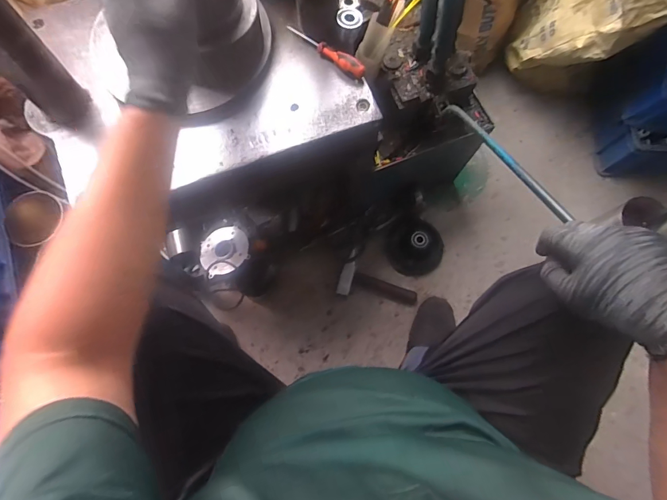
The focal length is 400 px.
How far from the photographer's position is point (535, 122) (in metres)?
1.165

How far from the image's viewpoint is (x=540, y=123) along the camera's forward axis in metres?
1.162

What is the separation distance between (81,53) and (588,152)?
1.249 meters

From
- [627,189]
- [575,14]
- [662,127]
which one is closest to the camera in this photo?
[575,14]

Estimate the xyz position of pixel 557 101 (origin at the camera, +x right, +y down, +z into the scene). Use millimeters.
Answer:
(672, -447, 1205)

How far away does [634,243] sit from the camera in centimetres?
36.4

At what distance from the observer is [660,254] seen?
36.2cm

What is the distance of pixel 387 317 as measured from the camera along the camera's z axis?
96.9 cm

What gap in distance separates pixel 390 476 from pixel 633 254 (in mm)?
276

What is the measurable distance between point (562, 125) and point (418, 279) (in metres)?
0.668

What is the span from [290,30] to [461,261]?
67.5 cm

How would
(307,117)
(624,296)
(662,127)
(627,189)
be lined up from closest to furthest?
1. (624,296)
2. (307,117)
3. (662,127)
4. (627,189)

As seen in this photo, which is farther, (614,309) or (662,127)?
(662,127)

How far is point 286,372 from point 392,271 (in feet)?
1.172

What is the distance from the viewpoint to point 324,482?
0.983ft

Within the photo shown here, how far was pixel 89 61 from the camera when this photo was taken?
61.5cm

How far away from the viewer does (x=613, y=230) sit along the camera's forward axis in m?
0.375

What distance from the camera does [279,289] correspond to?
3.124 feet

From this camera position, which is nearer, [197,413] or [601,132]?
[197,413]

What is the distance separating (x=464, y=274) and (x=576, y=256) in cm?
65.4

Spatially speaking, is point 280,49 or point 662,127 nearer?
point 280,49

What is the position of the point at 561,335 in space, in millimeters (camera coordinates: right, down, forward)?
(298, 111, 524)

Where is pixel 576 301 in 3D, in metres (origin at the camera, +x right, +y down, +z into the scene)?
(0.224, 0.048, 0.371)
